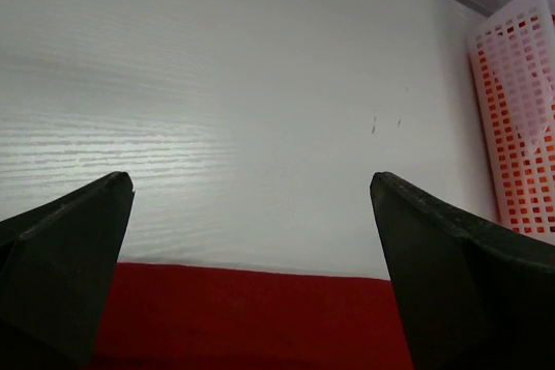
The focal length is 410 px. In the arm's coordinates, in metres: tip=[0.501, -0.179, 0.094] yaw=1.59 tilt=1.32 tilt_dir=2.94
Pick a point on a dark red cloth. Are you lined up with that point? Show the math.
Dark red cloth: pixel (176, 320)
Spot straight below the gripper: (155, 208)
Gap right in the image ≈ 0.016 m
Gap up in the image ≈ -0.053 m
Image right, in the arm's axes = (cos(yaw), sin(yaw)) = (cos(1.59), sin(1.59)) = (-0.019, 1.000)
Image up, in the arm's axes = (-sin(yaw), cos(yaw)) = (-1.000, -0.019)
Move = gap right × image right + gap up × image up = 0.016 × (-0.019, 1.000) + (-0.053) × (-1.000, -0.019) = (0.053, 0.017) m
Target = tip + move = (0.501, -0.179) + (0.053, 0.017) = (0.554, -0.162) m
Length of the move = √(0.053² + 0.017²) = 0.056 m
Lined up (within 0.02 m)? 0.056 ≥ 0.02, so no
